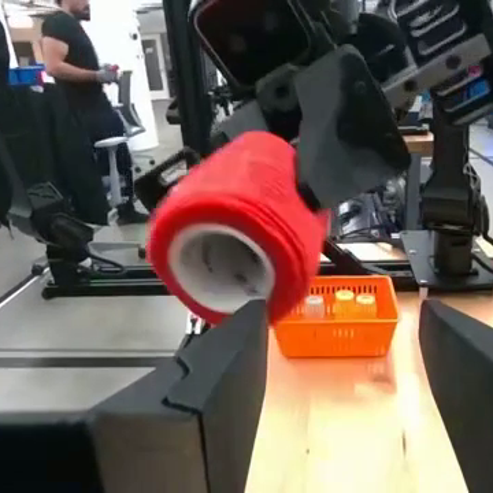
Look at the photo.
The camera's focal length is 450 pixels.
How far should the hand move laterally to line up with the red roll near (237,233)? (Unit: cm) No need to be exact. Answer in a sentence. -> Relative to the jaws, the side-to-side position of the red roll near (237,233) is 3 cm left.
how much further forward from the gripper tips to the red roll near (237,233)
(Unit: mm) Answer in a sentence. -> Only counting the approach direction, the red roll near (237,233) is forward of the fingertip plane by 16 mm.
